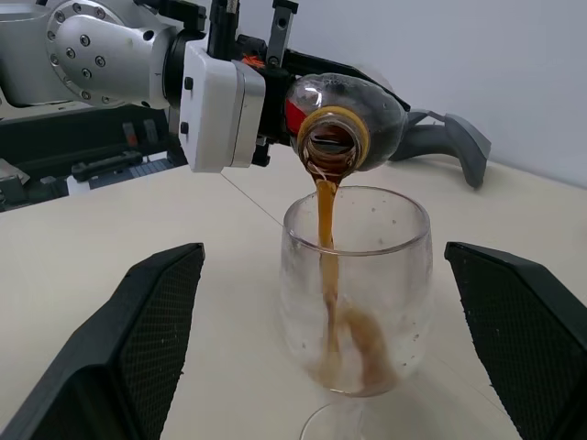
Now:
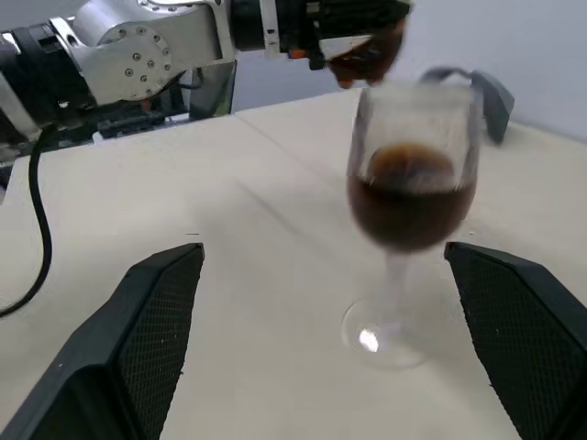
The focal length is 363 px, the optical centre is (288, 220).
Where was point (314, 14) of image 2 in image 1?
moved
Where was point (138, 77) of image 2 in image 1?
moved
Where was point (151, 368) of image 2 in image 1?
on the gripper
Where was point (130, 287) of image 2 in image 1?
on the gripper
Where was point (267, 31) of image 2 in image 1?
moved
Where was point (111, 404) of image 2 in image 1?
on the gripper
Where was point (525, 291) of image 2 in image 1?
on the gripper
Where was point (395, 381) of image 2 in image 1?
out of view
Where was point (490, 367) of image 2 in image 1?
on the gripper
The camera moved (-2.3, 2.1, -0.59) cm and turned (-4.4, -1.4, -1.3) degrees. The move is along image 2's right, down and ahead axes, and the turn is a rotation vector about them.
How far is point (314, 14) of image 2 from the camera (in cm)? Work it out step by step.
Same point in image 1: it moved, so can't triangulate
Estimated depth ≈ 26.0 cm
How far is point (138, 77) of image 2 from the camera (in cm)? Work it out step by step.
Same point in image 1: it moved, so can't triangulate
Estimated depth ≈ 26.0 cm
